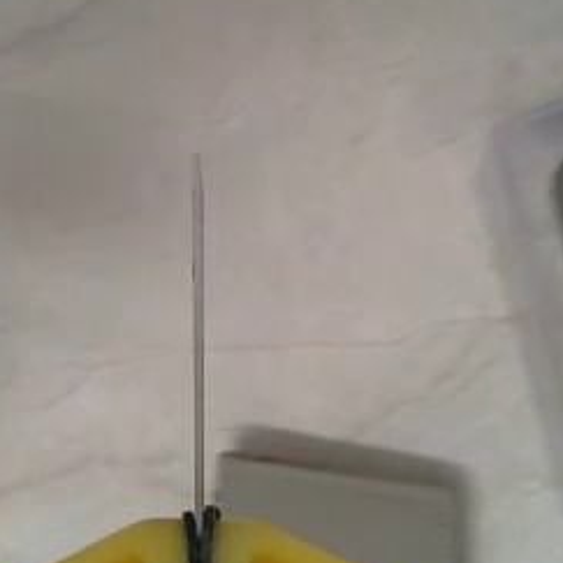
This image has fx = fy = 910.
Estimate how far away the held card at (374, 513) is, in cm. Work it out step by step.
Physical span ~ 8.0 cm
Edge pixels: (231, 452), (463, 551)
Span in pixels = sqrt((463 - 231)**2 + (551 - 452)**2) = 252 px
Distance = focal length * physical span / span in pixels = 910 * 8.0 / 252 = 28.9 cm
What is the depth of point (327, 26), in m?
0.305
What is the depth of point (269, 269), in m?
0.311
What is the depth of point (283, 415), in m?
0.304
